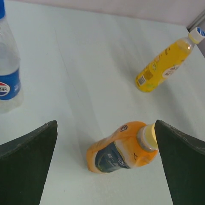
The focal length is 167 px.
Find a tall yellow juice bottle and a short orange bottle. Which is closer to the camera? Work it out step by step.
Tall yellow juice bottle: pixel (164, 66), depth: about 43.7 cm
Short orange bottle: pixel (119, 149), depth: about 23.8 cm
Depths: 23.8 < 43.7
Closer: short orange bottle
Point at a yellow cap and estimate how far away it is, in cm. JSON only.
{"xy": [151, 136], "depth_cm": 19.7}
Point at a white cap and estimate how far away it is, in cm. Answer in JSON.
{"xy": [197, 34], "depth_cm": 35.8}
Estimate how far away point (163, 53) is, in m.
0.431
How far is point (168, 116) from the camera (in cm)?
52.3
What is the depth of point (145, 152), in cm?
21.6
